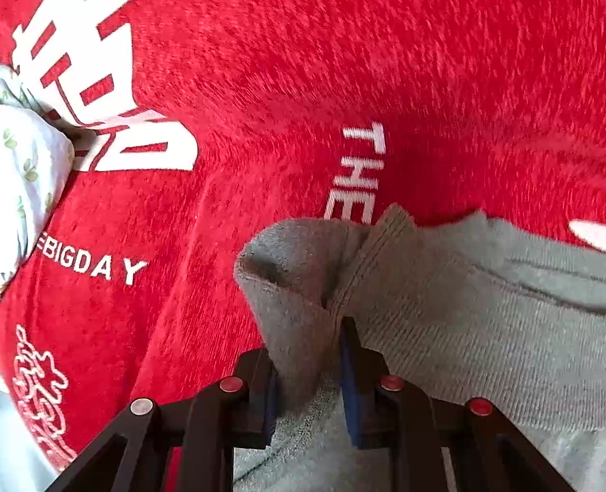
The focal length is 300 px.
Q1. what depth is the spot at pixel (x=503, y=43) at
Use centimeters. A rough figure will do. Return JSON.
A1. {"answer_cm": 8}

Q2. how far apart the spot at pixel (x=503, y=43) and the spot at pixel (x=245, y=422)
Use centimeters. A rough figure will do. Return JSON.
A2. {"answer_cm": 17}

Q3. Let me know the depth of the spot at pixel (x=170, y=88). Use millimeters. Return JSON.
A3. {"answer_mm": 181}

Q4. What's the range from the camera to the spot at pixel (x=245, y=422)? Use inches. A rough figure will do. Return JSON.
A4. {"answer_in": 3}

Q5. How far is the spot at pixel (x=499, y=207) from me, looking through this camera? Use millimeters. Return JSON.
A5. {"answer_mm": 163}

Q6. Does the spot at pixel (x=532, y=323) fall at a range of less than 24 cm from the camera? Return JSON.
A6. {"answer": true}

